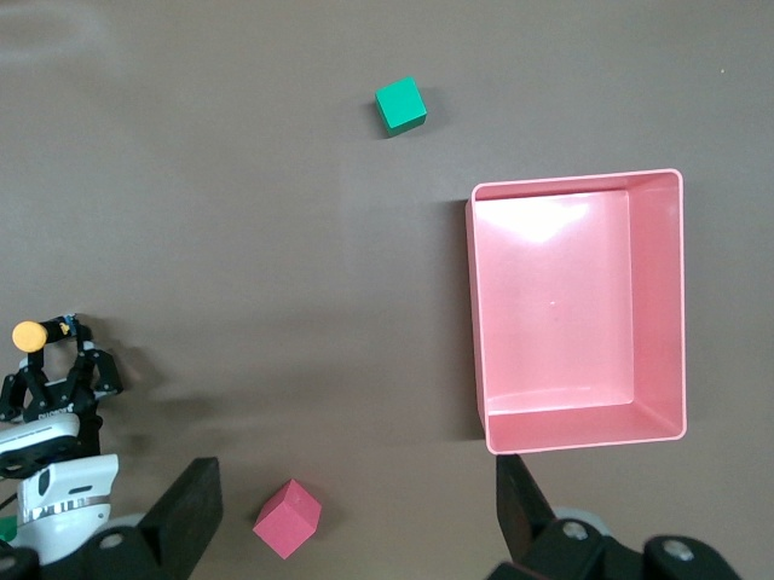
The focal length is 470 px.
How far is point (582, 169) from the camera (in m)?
0.620
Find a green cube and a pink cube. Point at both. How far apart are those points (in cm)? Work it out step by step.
Green cube: at (399, 99), depth ~ 57.2 cm
Pink cube: at (288, 518), depth ~ 60.4 cm
Difference in the image plane ~ 55.0 cm
Depth difference = 60.4 - 57.2 = 3.2 cm
Straight-line distance = sqrt(difference in the image plane**2 + depth difference**2) = sqrt(55.0**2 + 3.2**2) = 55.1 cm
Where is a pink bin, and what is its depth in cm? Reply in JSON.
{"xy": [576, 256], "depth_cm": 63.0}
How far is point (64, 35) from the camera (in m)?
0.597
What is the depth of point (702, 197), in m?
0.623
